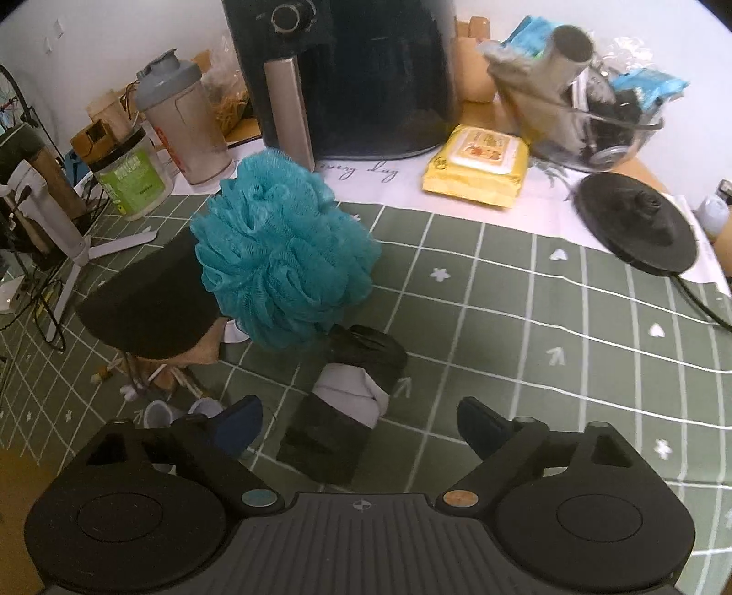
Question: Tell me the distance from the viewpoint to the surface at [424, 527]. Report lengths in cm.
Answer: 4.7 cm

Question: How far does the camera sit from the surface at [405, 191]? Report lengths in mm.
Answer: 330 mm

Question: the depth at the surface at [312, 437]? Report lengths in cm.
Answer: 17.3 cm

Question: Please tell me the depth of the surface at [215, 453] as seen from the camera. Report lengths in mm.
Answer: 73 mm

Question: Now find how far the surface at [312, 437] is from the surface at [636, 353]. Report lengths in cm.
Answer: 23.5 cm

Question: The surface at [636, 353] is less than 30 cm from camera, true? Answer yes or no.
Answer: yes

